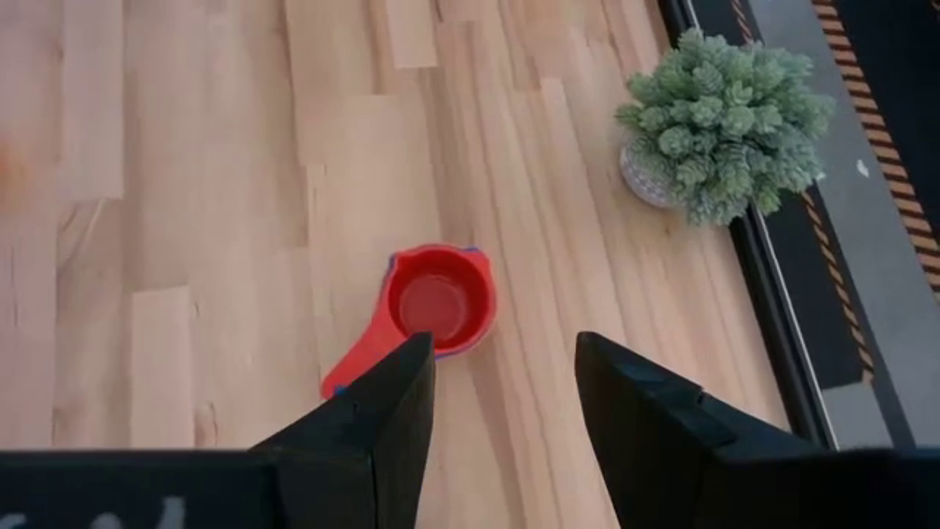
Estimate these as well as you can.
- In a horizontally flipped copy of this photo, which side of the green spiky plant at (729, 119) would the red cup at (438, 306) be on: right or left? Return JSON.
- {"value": "right"}
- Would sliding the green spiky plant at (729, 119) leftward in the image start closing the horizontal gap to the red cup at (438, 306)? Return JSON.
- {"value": "yes"}
